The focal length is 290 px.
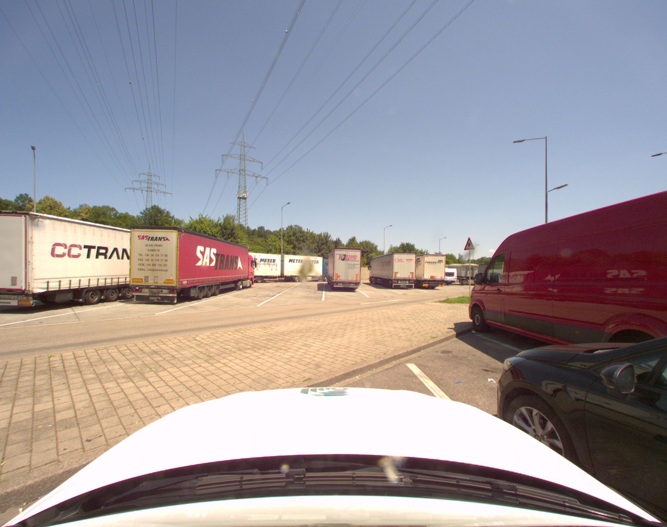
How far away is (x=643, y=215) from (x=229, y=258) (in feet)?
72.1

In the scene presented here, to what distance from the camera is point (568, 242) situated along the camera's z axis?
509 cm

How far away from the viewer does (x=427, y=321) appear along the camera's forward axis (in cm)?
934

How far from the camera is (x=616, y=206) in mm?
4322

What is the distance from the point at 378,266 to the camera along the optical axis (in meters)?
40.8

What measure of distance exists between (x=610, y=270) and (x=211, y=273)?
19.0 m

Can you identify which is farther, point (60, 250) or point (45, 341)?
point (60, 250)

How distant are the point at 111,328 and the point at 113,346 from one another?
12.9 feet

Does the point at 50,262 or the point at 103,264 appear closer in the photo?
the point at 50,262

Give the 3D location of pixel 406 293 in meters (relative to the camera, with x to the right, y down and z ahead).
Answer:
(6.60, 2.72, 26.97)

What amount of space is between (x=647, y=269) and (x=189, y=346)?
283 inches

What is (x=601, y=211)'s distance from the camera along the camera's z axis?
4.54 m

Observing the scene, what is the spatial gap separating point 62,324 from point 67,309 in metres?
3.99

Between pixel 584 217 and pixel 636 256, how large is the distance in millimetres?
1153

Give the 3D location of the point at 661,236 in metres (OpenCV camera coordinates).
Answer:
(3.86, -0.31, 3.65)

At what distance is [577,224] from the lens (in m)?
4.97

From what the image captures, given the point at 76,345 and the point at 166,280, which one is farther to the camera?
the point at 166,280

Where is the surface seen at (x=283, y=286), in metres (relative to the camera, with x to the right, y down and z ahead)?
(-5.80, 2.63, 33.21)

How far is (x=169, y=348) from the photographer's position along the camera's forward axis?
5.49 meters

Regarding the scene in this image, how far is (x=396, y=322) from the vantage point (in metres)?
8.94

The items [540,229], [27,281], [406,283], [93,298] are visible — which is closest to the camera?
[540,229]

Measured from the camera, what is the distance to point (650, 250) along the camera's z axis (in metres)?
3.75

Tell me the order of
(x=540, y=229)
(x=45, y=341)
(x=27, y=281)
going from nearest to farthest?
(x=540, y=229)
(x=45, y=341)
(x=27, y=281)
